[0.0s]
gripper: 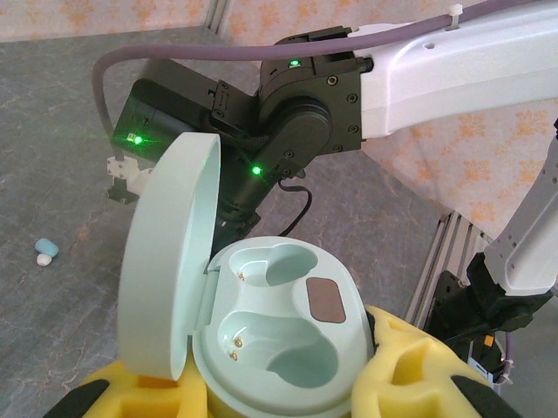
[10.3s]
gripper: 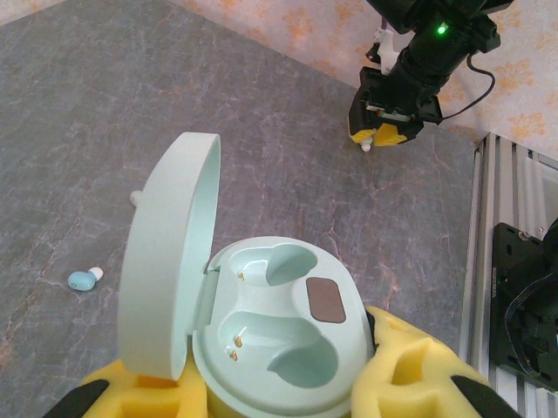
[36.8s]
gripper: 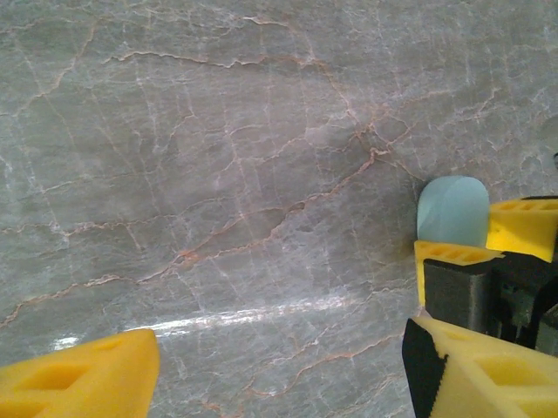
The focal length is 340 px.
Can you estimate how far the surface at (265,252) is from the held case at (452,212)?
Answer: 11.9 cm
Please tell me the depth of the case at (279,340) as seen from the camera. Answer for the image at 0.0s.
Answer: 7.8 cm
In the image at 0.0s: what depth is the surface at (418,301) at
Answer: 52.8 cm
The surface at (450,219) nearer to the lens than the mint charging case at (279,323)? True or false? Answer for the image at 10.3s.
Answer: false
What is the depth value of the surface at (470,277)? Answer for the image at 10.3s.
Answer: 40.8 cm
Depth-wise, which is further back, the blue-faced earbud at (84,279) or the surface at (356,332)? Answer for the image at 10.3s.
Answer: the blue-faced earbud at (84,279)
